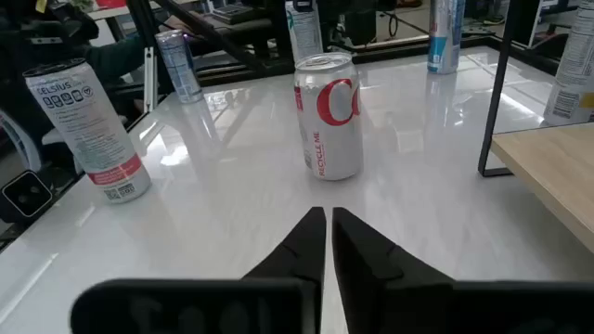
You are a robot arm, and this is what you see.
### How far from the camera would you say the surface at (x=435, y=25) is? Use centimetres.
~51.3 centimetres.

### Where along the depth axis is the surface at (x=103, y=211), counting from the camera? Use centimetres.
~35.6 centimetres.

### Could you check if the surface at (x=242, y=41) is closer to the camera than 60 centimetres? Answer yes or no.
No.

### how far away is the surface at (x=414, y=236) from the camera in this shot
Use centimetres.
~25.7 centimetres.

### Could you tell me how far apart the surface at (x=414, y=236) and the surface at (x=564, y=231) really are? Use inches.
~4.5 inches.

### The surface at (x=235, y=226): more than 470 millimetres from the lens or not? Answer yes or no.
No.

